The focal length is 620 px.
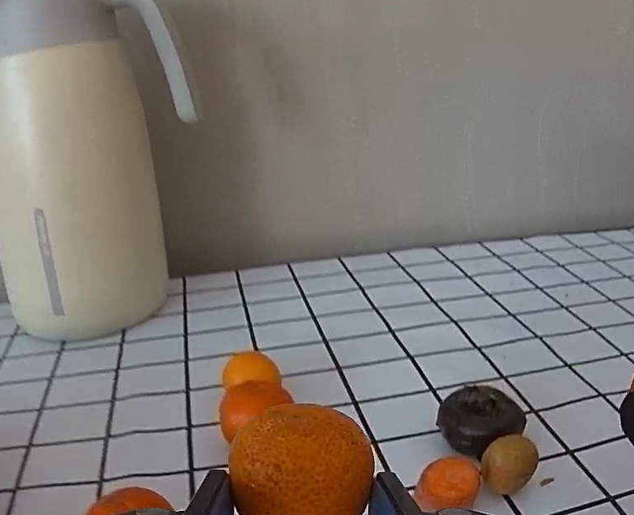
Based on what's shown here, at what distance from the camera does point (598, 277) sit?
514mm

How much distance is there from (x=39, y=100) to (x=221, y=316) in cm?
21.2

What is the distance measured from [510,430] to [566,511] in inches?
2.00

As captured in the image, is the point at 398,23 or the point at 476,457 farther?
the point at 398,23

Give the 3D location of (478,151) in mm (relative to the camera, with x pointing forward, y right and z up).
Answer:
(614, 163, 110)

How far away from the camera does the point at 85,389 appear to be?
37.8 centimetres

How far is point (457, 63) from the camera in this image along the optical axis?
1.916 ft

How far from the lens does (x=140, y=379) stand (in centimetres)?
38.7

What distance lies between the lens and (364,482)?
137 mm

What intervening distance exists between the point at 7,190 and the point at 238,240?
9.42 inches

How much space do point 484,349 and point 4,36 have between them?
401mm

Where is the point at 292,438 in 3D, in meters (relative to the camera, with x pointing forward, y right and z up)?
(0.139, -0.006, -0.041)

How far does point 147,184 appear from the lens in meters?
0.458

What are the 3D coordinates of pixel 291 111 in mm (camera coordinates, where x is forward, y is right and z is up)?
(568, -23, 136)

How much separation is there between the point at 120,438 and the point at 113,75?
0.254 meters

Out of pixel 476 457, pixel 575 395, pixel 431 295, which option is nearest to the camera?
pixel 476 457

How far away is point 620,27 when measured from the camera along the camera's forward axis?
1.978ft

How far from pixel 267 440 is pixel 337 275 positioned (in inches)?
15.98

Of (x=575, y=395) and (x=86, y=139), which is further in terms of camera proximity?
(x=86, y=139)

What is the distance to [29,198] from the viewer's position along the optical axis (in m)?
0.404

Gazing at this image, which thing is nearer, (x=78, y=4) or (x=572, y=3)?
(x=78, y=4)

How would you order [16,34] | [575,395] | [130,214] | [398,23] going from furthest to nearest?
1. [398,23]
2. [130,214]
3. [16,34]
4. [575,395]

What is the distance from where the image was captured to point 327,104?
0.572 m
